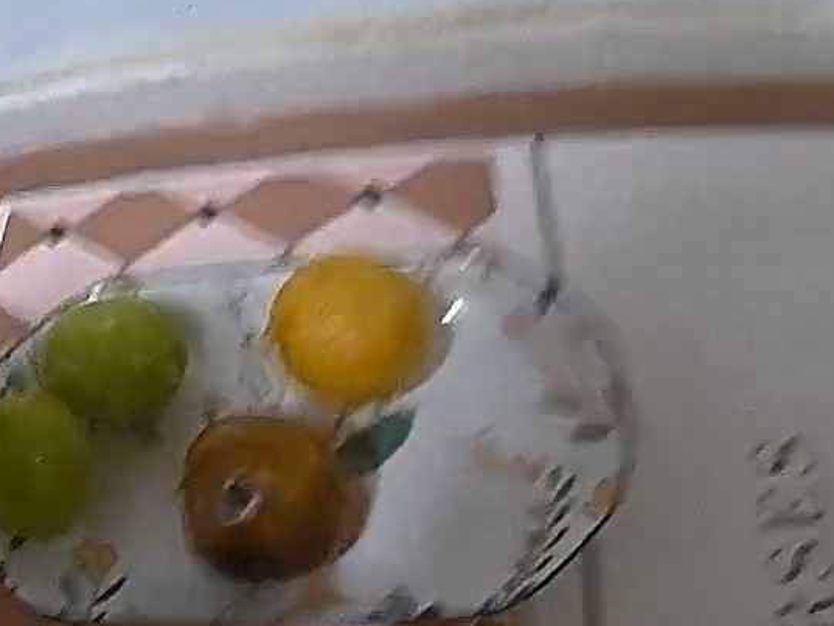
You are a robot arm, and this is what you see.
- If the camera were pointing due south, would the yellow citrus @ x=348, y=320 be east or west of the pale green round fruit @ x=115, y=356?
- west
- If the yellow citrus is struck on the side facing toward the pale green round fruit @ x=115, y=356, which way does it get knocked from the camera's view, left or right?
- right
